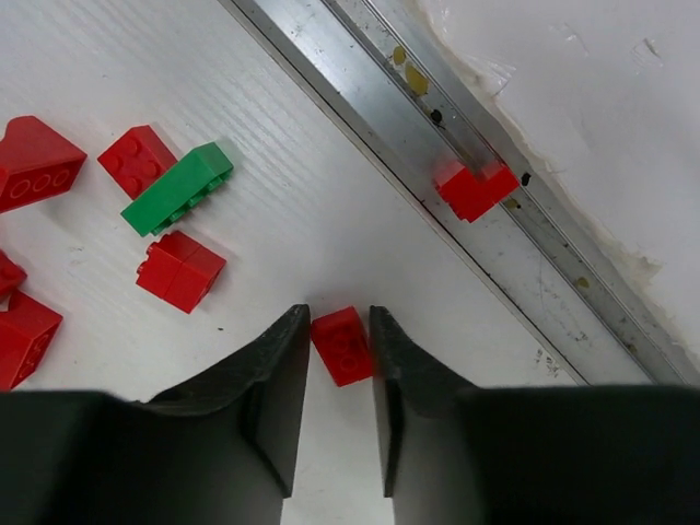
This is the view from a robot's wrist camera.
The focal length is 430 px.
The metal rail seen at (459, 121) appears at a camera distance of 14.0cm.
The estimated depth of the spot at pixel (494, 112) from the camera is 12.2cm.
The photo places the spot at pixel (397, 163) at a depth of 14.6cm.
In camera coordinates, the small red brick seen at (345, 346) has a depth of 14.4cm.
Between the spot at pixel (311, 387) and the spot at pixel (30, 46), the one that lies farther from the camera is the spot at pixel (311, 387).
